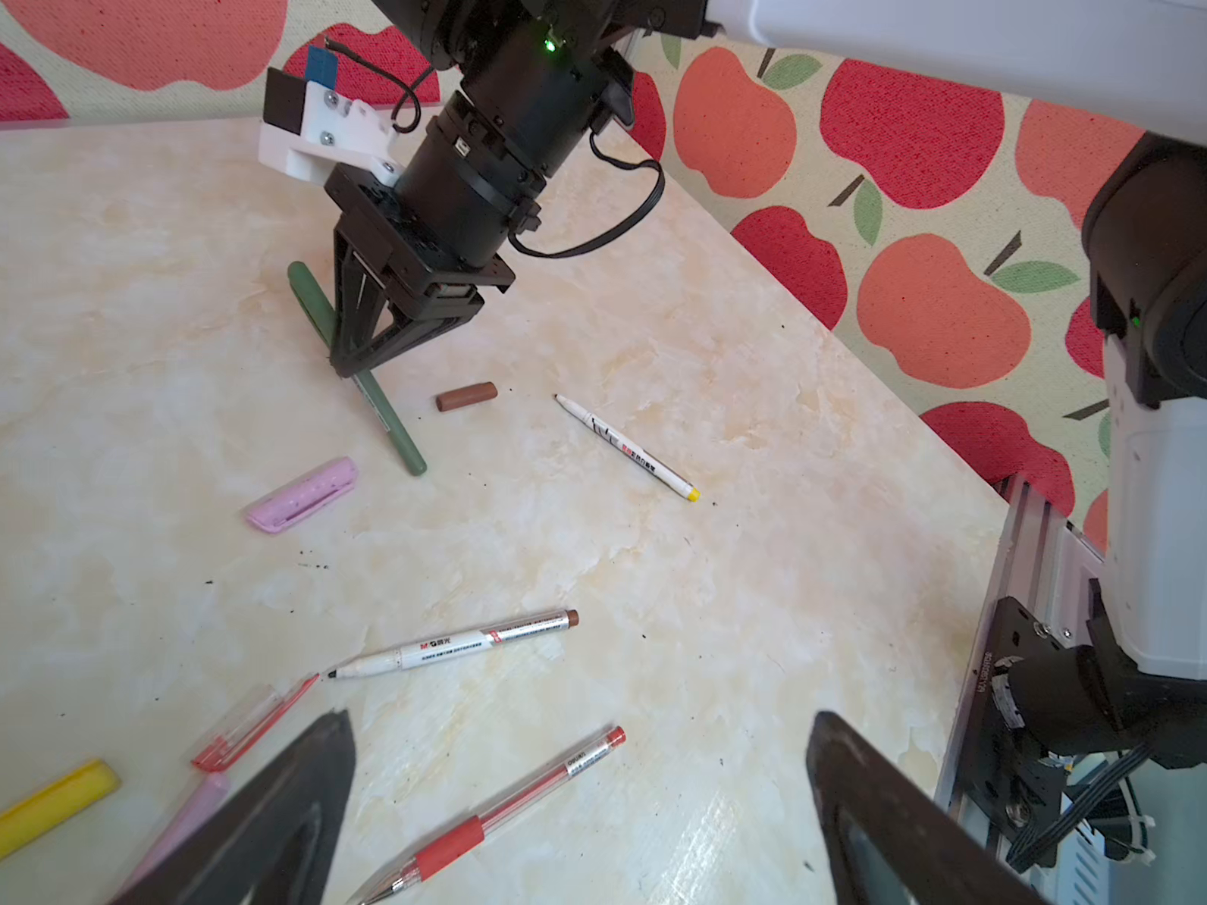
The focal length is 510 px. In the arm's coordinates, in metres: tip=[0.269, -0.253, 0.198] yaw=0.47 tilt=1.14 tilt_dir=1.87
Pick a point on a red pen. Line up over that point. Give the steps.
Red pen: pixel (492, 819)
Spot straight below the gripper: (437, 811)
Gap right in the image ≈ 0.025 m
Gap up in the image ≈ -0.004 m
Image right, in the arm's axes = (cos(yaw), sin(yaw)) = (cos(0.47), sin(0.47)) = (0.892, 0.453)
Image up, in the arm's axes = (-sin(yaw), cos(yaw)) = (-0.453, 0.892)
Move = gap right * image right + gap up * image up = 0.025 * (0.892, 0.453) + (-0.004) * (-0.453, 0.892) = (0.024, 0.008) m
New position = tip + move = (0.269, -0.253) + (0.024, 0.008) = (0.293, -0.245) m
Length of the move = sqrt(0.024^2 + 0.008^2) = 0.025 m
Already lined up (within 0.02 m)? 0.025 >= 0.02, so no
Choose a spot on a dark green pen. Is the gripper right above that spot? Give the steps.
Dark green pen: pixel (390, 425)
Spot straight below the gripper: (437, 811)
Gap right in the image ≈ -0.059 m
Gap up in the image ≈ 0.186 m
Image right, in the arm's axes = (cos(yaw), sin(yaw)) = (cos(0.47), sin(0.47)) = (0.892, 0.453)
Image up, in the arm's axes = (-sin(yaw), cos(yaw)) = (-0.453, 0.892)
Move = gap right * image right + gap up * image up = -0.059 * (0.892, 0.453) + 0.186 * (-0.453, 0.892) = (-0.137, 0.139) m
New position = tip + move = (0.269, -0.253) + (-0.137, 0.139) = (0.132, -0.114) m
Length of the move = sqrt((-0.137)^2 + 0.139^2) = 0.195 m
Lined up (within 0.02 m)? 0.195 >= 0.02, so no
